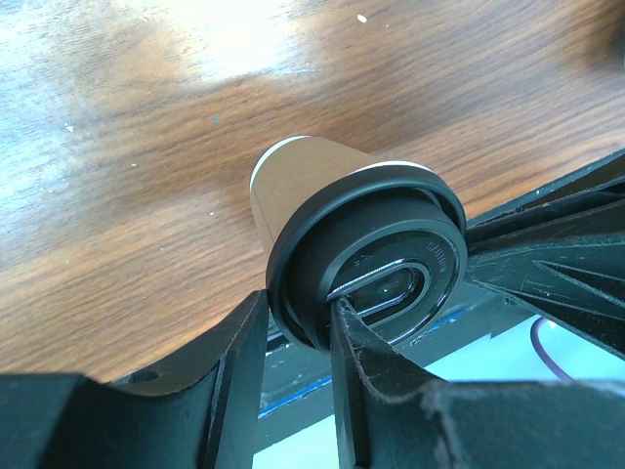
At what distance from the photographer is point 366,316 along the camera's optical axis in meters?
0.154

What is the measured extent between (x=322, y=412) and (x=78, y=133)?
295 millimetres

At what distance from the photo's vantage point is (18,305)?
0.203m

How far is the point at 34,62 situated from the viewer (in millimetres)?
155

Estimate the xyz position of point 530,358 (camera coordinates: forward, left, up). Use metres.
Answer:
(0.451, -0.253, -0.144)

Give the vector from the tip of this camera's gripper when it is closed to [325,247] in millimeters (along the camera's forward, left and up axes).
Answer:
(-19, -11, 21)

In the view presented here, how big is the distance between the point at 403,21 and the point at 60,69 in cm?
16.8

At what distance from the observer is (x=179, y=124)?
188 mm

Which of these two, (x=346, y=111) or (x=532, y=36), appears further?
(x=532, y=36)

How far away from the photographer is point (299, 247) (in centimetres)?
13.6

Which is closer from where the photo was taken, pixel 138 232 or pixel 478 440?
pixel 478 440

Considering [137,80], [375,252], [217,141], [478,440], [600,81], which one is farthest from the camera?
[600,81]

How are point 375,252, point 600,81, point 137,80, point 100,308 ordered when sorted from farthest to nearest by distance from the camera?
point 600,81, point 100,308, point 137,80, point 375,252

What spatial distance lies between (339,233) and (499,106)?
19.4cm

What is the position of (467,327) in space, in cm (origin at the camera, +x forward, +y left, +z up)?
(36.8, -14.4, -8.7)

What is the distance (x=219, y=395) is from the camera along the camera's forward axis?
0.074 m

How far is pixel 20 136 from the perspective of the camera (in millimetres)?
166

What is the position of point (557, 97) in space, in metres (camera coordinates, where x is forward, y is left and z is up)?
(0.272, -0.172, 0.101)

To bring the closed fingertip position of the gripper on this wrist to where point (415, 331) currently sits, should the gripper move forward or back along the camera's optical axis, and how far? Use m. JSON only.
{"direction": "forward", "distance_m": 0.019}

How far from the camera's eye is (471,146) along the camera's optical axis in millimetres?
265

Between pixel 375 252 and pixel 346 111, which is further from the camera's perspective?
pixel 346 111

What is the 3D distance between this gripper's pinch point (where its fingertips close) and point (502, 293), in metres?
0.084

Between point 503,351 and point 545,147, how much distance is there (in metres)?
0.234

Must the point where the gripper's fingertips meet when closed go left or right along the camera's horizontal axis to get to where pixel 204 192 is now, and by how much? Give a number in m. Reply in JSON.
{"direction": "left", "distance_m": 0.055}

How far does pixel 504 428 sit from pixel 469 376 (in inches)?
17.25

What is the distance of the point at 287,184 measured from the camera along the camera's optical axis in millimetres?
164
